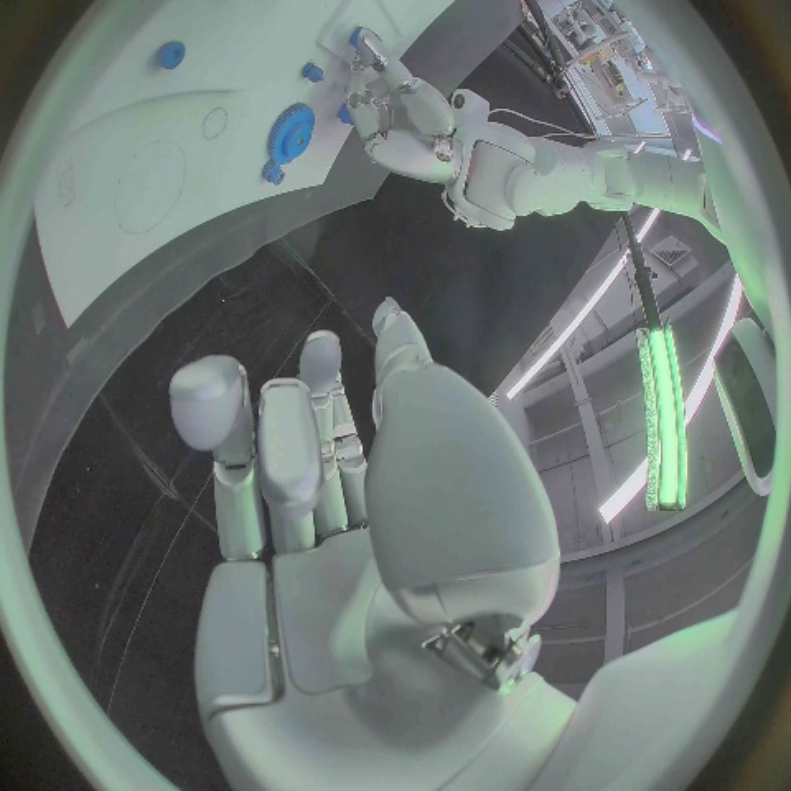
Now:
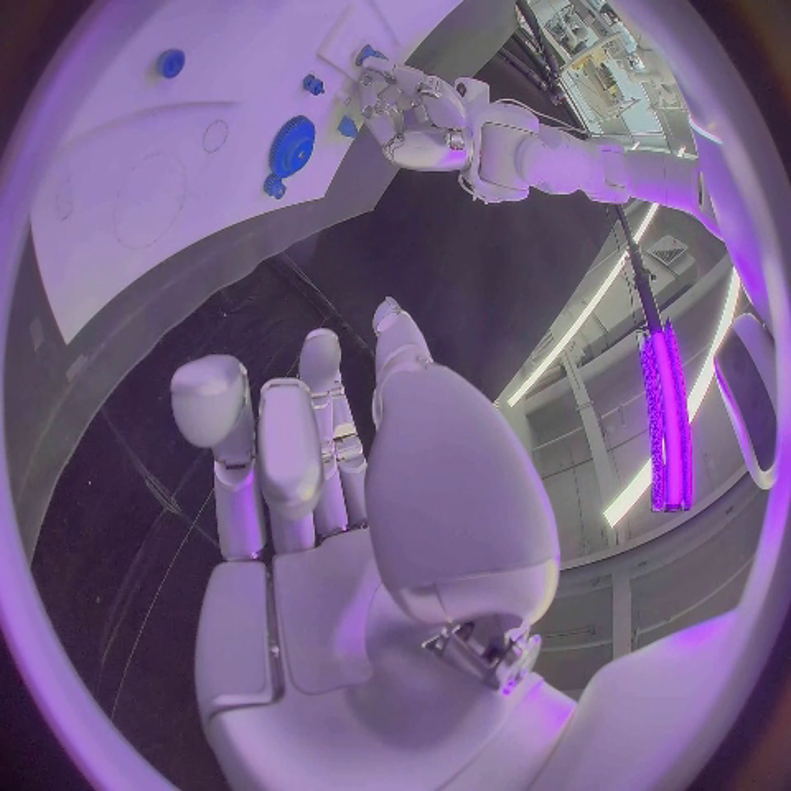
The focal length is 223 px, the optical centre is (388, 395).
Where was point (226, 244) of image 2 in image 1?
[225, 229]
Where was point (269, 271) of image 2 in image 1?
[268, 256]
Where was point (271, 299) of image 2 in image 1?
[270, 285]
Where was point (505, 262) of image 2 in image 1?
[505, 255]
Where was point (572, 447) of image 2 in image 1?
[569, 442]
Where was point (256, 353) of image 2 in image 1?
[255, 339]
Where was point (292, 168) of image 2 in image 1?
[291, 155]
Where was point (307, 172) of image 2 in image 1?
[306, 158]
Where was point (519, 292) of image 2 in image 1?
[520, 285]
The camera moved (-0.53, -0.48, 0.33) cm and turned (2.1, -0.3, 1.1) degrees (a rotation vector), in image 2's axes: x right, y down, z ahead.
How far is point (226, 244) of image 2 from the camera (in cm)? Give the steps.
Match in image 1: (225, 229)
Lens distortion: too large to triangulate
Estimated depth ≈ 19.0 cm
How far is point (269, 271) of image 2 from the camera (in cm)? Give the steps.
Match in image 1: (268, 256)
Lens distortion: too large to triangulate
Estimated depth ≈ 72.4 cm
